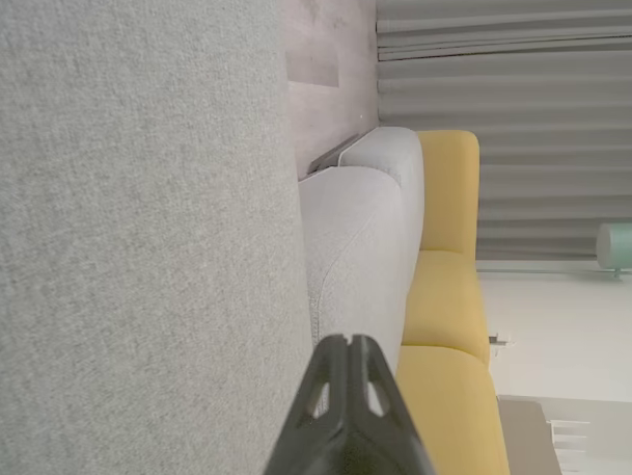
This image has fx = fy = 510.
Q1. How far is the spot at pixel 554,374 to the spot at pixel 302,52? [feet]
A1. roughly 5.3 feet

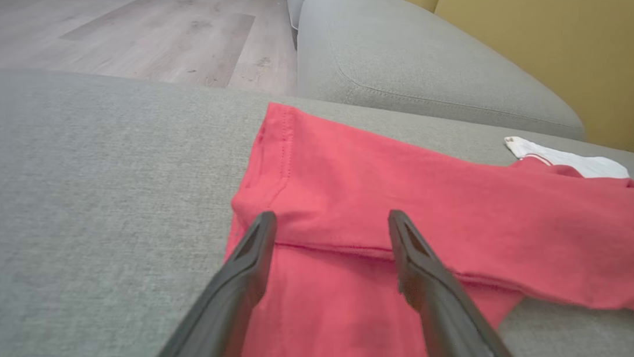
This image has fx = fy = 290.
Q2. How far is the spot at pixel 80,277 to the spot at pixel 630,150? [feet]
A2. roughly 2.8 feet

